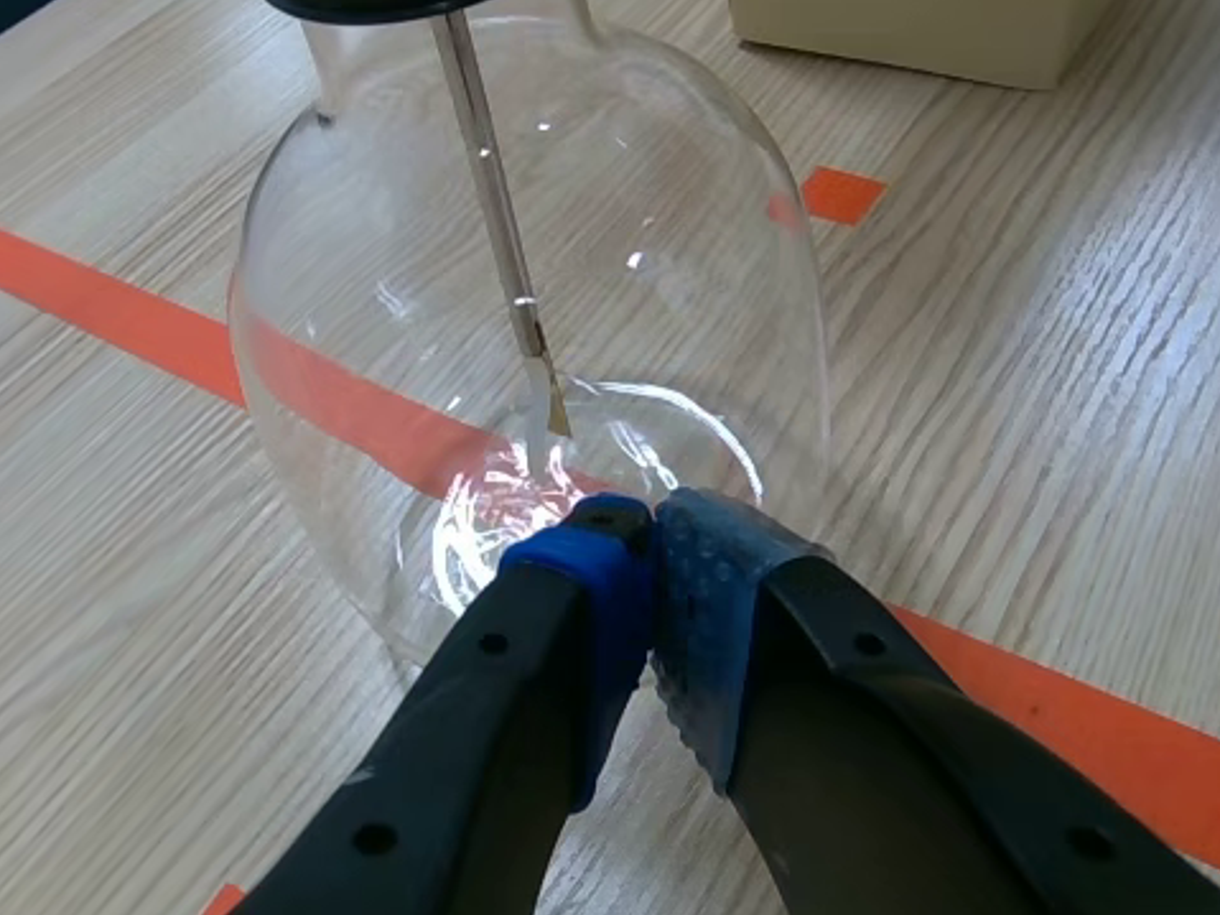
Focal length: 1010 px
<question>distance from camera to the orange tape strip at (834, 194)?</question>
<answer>approximately 25.1cm</answer>
